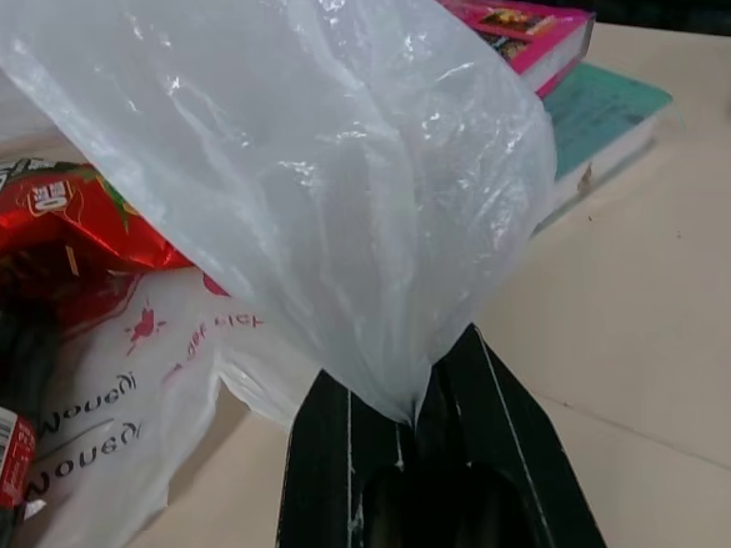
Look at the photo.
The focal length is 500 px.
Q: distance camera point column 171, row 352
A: That's 197 millimetres.
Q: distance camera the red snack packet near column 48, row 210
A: That's 200 millimetres.
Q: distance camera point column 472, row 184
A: That's 79 millimetres.
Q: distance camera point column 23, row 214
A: That's 197 millimetres.
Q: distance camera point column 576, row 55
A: That's 324 millimetres.
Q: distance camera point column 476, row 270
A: That's 73 millimetres.
